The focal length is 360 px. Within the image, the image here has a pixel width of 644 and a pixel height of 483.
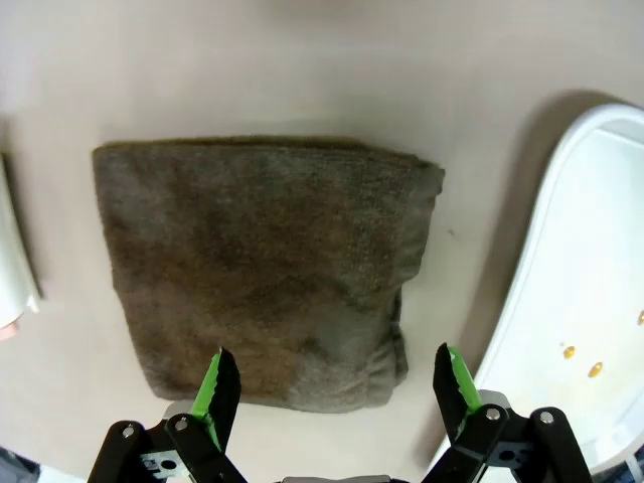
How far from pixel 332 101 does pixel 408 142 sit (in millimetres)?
37

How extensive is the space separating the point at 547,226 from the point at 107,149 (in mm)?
223

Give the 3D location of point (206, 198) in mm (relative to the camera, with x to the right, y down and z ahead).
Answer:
(-50, -22, 154)

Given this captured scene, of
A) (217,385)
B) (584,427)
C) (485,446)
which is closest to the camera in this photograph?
(485,446)

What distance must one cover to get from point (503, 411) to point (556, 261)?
0.426 feet

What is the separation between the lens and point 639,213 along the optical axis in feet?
0.544

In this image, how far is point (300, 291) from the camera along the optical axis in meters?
0.173

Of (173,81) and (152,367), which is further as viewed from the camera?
(152,367)

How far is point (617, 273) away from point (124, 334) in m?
0.325

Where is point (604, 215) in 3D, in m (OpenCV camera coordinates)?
(0.163, -0.019, 0.167)

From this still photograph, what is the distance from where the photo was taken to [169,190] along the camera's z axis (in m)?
0.153

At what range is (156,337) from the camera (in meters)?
0.193

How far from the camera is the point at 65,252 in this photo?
0.586 feet

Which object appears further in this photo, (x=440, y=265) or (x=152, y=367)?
(x=152, y=367)

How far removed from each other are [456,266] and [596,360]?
175 mm

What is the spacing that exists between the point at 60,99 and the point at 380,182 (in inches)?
6.34

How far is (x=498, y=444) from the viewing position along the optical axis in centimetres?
8.0

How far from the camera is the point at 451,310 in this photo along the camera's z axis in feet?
0.645

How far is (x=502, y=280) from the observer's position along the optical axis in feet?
0.614

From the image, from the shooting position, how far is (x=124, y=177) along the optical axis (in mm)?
150

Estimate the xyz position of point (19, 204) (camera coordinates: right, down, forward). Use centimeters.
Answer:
(-18.0, -2.6, 16.4)

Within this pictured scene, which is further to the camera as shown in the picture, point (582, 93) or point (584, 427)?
point (584, 427)

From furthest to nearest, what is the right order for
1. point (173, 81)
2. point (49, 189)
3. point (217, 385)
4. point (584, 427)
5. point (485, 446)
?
point (584, 427) → point (49, 189) → point (173, 81) → point (217, 385) → point (485, 446)
